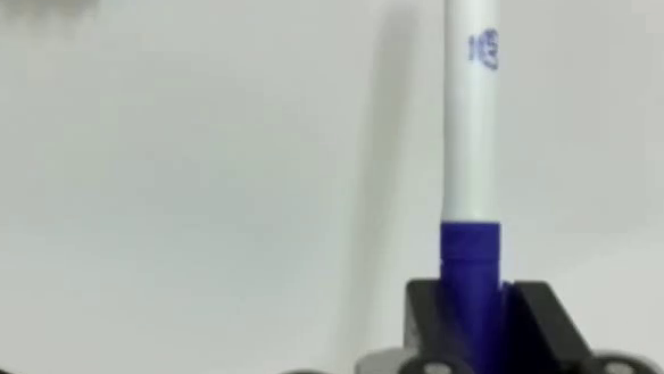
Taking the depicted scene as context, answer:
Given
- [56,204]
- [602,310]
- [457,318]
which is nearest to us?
[457,318]

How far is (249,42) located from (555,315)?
120 millimetres

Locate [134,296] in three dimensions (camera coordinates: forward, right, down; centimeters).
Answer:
(26.3, -6.3, 3.5)

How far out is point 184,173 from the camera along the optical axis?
9.68 inches

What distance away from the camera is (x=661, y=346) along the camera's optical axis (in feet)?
0.98

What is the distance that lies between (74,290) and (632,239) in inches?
7.14

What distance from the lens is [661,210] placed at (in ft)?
0.89

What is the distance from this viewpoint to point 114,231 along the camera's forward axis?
25.2 centimetres

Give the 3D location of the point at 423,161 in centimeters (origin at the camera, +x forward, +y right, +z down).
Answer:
(25.3, 2.8, -0.7)

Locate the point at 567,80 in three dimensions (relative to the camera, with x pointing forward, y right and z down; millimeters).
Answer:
(247, 69, -31)

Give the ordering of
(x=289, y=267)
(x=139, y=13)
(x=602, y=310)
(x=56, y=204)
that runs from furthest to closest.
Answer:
(x=602, y=310)
(x=289, y=267)
(x=56, y=204)
(x=139, y=13)

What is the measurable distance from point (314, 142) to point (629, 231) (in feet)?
0.36

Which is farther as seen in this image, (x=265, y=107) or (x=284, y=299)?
(x=284, y=299)

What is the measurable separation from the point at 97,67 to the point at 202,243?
6.2cm

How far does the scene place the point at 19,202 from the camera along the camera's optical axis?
24.4 cm

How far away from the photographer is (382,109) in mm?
244

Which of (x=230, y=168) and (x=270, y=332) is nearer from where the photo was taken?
(x=230, y=168)

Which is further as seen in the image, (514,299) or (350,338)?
(350,338)

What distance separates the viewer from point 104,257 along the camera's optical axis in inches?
10.08

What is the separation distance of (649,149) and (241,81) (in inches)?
5.01

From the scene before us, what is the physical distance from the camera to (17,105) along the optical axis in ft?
0.76

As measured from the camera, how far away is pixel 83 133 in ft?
0.78
